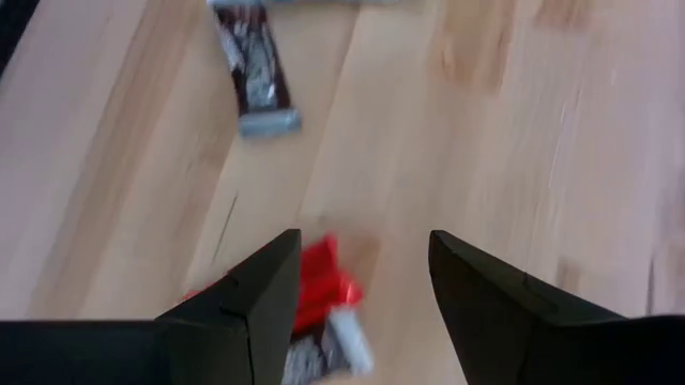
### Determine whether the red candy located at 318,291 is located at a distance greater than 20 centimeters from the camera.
No.

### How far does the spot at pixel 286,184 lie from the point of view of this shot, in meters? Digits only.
0.181

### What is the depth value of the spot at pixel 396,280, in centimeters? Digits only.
17.1

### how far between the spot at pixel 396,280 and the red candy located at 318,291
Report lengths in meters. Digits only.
0.041

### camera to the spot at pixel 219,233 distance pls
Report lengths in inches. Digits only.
7.0

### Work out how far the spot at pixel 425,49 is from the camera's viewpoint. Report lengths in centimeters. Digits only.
19.5

